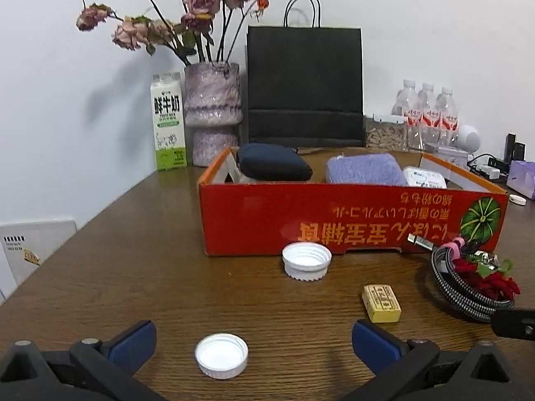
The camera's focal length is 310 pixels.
open gripper how much for the ribbed white plastic cap at (221, 355)? 3.2 centimetres
What's the 3D distance the ribbed white plastic cap at (221, 355) to the wood-grain table at (133, 267)? 16.0 centimetres
Range to the ribbed white plastic cap at (221, 355)? 17.2 centimetres
